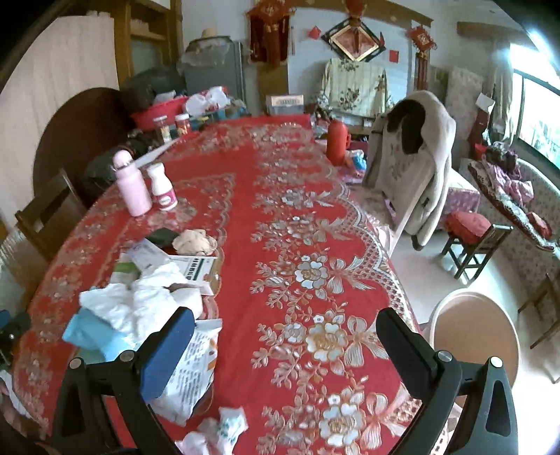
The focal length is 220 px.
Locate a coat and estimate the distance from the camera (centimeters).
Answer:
(410,161), 67.5 centimeters

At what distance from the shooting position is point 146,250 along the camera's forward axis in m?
0.290

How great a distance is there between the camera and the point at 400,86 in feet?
6.630

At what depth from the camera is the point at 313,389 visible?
18.9 cm

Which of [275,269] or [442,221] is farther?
[442,221]

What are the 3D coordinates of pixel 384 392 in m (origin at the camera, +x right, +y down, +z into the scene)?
(0.112, 0.156, 0.175)

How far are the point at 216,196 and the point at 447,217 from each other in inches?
56.54

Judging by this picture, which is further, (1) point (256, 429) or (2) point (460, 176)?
(2) point (460, 176)

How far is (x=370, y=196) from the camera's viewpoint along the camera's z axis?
974 mm

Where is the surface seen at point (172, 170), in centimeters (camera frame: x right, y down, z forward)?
(-36.5, -26.0, 62.6)

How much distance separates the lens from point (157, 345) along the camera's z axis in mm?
72

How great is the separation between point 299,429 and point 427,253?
5.099ft

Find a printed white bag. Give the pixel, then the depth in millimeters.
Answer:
[193, 368], 182 millimeters

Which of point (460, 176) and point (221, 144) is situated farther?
point (460, 176)

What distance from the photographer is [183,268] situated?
28.1 centimetres

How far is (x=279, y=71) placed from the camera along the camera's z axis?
1.941 metres

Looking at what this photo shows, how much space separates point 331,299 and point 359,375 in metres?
0.105

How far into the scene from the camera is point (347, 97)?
2126 mm

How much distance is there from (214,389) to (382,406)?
0.597 feet

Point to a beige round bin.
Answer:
(476,336)
